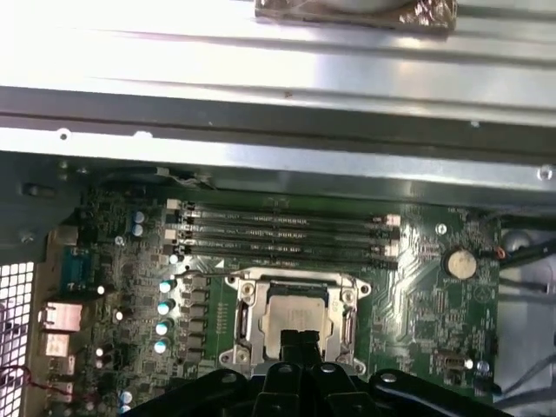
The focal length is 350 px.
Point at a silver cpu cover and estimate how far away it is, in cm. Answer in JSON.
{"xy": [279, 300], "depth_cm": 23.5}
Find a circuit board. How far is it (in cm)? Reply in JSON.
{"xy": [426, 323], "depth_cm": 24.2}
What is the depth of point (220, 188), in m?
0.25
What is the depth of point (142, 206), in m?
0.25
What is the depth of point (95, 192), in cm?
24.7
